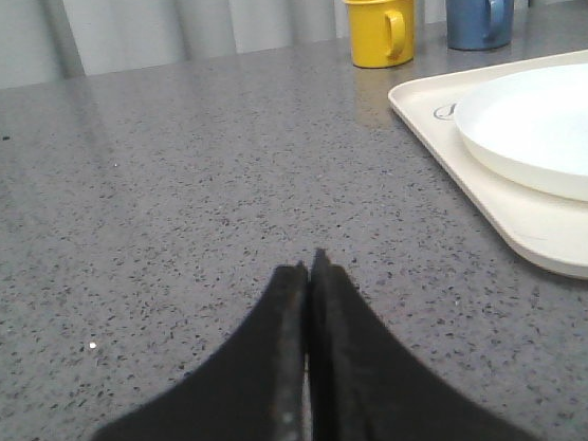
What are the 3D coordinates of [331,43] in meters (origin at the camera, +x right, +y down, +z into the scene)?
(0.048, -0.228, 0.656)

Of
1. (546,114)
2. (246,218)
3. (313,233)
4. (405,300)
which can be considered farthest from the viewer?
(546,114)

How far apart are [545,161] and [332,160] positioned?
13.1 centimetres

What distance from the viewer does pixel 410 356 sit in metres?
0.079

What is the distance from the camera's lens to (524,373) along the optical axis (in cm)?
18.0

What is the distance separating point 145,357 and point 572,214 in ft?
0.681

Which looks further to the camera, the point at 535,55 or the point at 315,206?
the point at 535,55

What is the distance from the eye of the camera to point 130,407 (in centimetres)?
19.4

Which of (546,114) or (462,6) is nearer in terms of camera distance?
(546,114)

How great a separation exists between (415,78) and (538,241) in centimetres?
28.3

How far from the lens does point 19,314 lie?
0.828 feet

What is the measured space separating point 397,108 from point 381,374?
0.333 meters

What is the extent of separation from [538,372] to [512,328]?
2.2cm

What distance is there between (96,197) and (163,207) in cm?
5.8

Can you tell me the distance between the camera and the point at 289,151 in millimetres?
371

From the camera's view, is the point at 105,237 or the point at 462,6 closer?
the point at 105,237

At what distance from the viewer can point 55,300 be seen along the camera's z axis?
0.258 metres

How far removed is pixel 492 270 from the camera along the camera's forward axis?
22.9 centimetres

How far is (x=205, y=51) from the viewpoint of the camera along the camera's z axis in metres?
0.680

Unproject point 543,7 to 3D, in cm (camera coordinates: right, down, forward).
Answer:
(33.2, -28.3, 66.9)

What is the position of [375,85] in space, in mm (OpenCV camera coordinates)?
(77, -128, 481)

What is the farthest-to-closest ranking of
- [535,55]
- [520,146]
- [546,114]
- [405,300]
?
[535,55], [546,114], [520,146], [405,300]

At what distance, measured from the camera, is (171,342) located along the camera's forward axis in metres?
0.220
